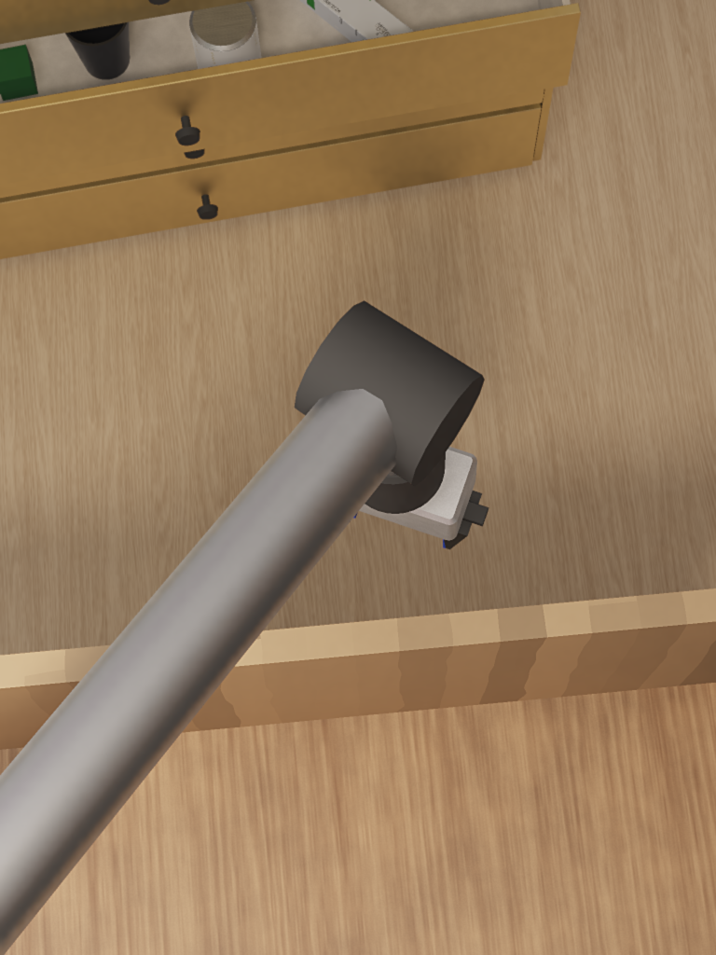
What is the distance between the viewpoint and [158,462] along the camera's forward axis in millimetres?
2306

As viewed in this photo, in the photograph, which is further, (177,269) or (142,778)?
(177,269)

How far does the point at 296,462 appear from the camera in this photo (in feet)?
2.823

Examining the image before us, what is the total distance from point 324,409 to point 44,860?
258mm

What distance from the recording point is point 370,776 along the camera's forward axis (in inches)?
49.43

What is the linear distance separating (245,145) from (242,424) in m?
0.359

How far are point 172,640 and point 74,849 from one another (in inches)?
4.00

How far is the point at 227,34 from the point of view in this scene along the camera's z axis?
196.5 centimetres

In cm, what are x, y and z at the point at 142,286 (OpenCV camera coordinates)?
(-28.7, -25.3, 237.9)

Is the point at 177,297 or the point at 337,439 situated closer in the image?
the point at 337,439

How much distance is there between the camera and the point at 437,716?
49.89 inches

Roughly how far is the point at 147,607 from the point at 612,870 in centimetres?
53.5

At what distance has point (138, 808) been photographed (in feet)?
4.107

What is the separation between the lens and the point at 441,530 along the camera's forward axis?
3.502 ft

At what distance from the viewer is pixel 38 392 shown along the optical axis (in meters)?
2.337

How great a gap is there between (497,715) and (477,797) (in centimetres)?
5.9

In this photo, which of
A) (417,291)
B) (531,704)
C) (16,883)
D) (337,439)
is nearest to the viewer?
(16,883)

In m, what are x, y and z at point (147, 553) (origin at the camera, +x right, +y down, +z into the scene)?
(-0.266, 0.096, 2.270)

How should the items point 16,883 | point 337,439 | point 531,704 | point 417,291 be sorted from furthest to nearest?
point 417,291 → point 531,704 → point 337,439 → point 16,883

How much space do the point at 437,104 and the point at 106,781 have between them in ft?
4.610

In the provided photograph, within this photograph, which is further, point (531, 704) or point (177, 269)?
point (177, 269)

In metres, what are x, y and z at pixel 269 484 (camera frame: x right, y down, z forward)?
(-0.042, 0.003, 0.854)

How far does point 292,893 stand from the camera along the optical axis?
123.3cm
